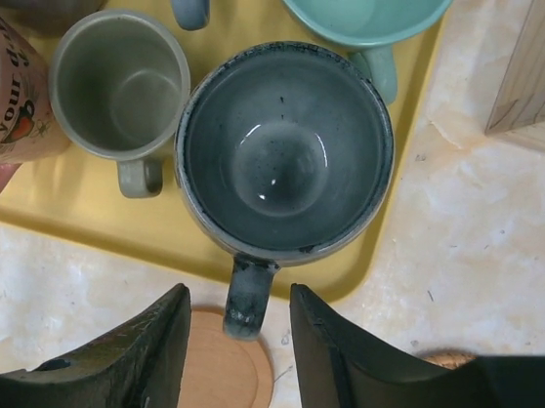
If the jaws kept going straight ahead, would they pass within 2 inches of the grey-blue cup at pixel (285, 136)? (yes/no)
yes
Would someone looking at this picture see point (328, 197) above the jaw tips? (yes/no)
Yes.
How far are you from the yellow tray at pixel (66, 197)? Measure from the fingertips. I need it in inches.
That's about 5.6 inches.
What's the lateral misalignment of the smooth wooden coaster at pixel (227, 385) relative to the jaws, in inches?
0.4 inches to the left or so.
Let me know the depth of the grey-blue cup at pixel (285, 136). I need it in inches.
About 6.9 inches from the camera.
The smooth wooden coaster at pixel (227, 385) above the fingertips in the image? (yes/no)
No.
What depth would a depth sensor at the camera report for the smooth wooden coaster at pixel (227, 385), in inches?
I'd say 9.3 inches.
